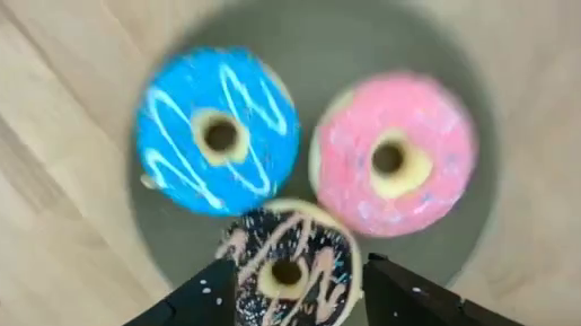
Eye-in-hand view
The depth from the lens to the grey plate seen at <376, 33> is 0.182 m.
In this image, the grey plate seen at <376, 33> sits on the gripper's right.
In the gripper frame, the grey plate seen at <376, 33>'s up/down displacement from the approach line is 0.072 m up.
